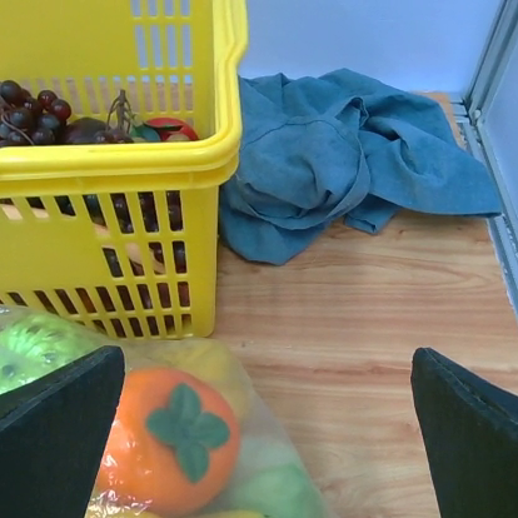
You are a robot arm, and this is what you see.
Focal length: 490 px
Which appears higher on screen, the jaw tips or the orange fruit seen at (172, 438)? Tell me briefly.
In the frame, the jaw tips appear higher than the orange fruit seen at (172, 438).
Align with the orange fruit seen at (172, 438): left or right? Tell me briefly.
For alignment with the orange fruit seen at (172, 438), the direction of travel is left.
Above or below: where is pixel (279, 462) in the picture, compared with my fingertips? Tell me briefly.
Pixel (279, 462) appears below the fingertips in the picture.
